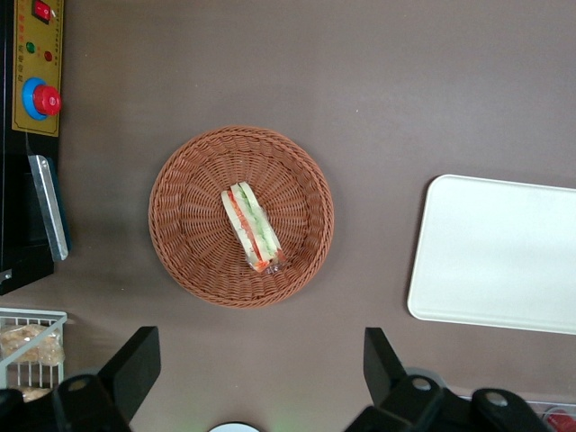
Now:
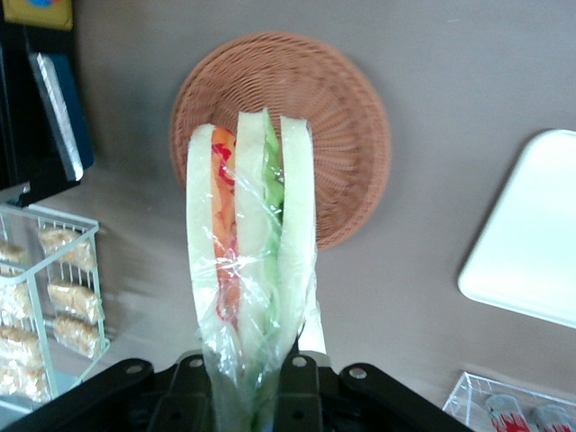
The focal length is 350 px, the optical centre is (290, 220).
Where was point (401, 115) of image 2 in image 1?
[335, 177]
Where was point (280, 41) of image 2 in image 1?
[237, 132]
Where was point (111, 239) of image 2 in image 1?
[79, 329]
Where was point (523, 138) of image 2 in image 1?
[424, 184]
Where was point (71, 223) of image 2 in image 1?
[36, 317]
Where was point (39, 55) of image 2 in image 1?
[36, 155]
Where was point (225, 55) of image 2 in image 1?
[195, 145]
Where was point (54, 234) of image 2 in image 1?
[18, 331]
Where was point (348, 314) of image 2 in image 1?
[322, 360]
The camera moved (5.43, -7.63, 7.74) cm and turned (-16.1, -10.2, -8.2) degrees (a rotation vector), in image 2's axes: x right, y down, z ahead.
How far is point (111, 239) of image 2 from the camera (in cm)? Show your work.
Same point in image 1: (79, 329)
Lens distortion: small
With the camera's turn undone = (79, 329) rotated by (16.1, 10.2, 8.2) degrees = (157, 200)
Shift in x = 157 − 111 = 46 px
Pixels from centre = 157 − 290 = -133 px
Depth = (focal length × move right − pixels from centre × move ahead) / shift = (350 × 5.43 − (-133) × 7.74) / 46 = (1900.5 − (-1029.42)) / 46 = 2929.92 / 46 = 63.7 cm
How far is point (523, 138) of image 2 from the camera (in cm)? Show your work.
Same point in image 1: (424, 184)
Lens distortion: small
With the camera's turn undone = (424, 184) rotated by (16.1, 10.2, 8.2) degrees = (527, 99)
Shift in y = 99 − 138 = -39 px
Pixels from centre = 99 − 220 = -121 px
Depth = (focal length × move down − pixels from centre × move ahead) / shift = (350 × (-7.63) − (-121) × 7.74) / (-39) = (-2670.5 − (-936.54)) / (-39) = -1733.96 / (-39) = 44.5 cm
